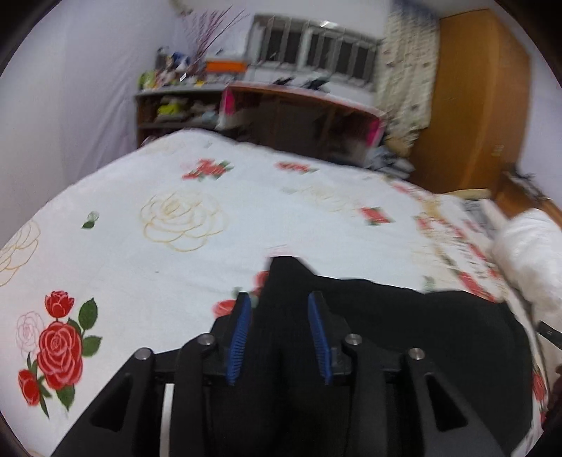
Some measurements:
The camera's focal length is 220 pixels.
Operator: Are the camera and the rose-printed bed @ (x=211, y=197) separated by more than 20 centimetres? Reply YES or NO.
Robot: YES
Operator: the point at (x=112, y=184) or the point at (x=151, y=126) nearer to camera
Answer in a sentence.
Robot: It's the point at (x=112, y=184).
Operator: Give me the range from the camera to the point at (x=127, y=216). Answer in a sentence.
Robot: It's roughly 34.2 centimetres from the lens.
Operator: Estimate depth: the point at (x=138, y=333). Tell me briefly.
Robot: Depth: 19.9 centimetres.
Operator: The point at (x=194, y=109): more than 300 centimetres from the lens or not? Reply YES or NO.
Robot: NO
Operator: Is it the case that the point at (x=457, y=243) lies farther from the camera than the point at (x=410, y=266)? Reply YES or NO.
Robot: YES
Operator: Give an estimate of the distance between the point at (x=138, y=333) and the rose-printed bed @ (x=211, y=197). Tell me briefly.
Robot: 34.2 centimetres or so.
